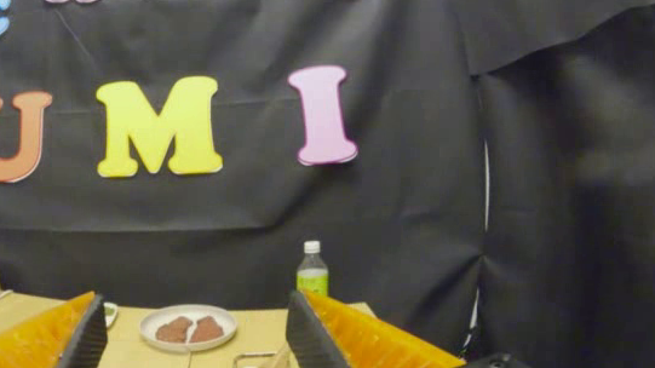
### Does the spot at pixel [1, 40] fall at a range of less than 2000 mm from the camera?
yes

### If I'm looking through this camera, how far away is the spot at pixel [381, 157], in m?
roughly 1.085 m

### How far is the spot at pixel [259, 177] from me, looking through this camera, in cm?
roughly 103.6 cm

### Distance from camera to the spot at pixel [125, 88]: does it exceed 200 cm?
no

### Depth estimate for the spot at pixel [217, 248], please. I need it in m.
roughly 1.014 m

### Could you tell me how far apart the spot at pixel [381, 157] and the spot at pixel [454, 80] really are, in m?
roughly 0.348 m

